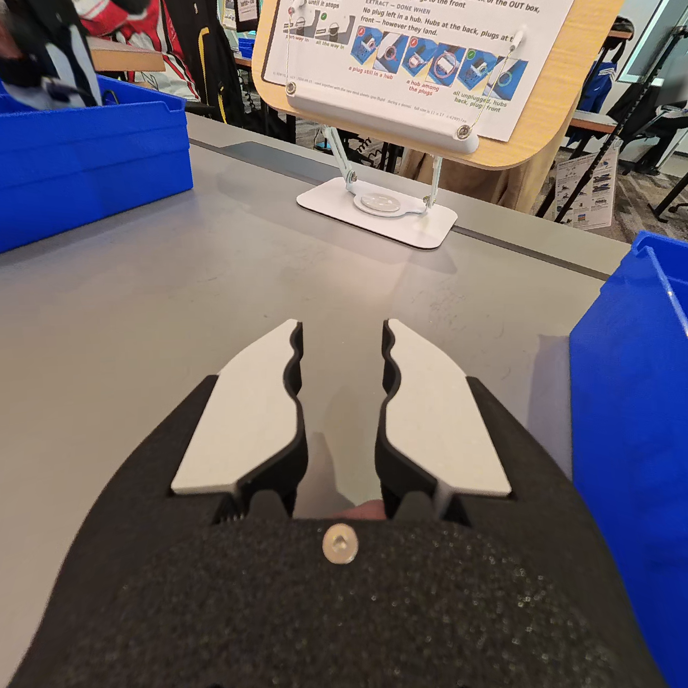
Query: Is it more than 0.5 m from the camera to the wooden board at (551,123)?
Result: No
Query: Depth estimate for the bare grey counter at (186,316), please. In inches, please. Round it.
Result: Its depth is about 10 in.
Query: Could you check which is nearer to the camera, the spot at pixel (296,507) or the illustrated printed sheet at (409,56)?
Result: The spot at pixel (296,507), it seems.
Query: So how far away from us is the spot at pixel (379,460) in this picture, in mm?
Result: That's 76 mm.
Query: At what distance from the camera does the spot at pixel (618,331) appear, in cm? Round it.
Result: Around 20 cm.
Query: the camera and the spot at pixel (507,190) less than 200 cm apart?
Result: Yes
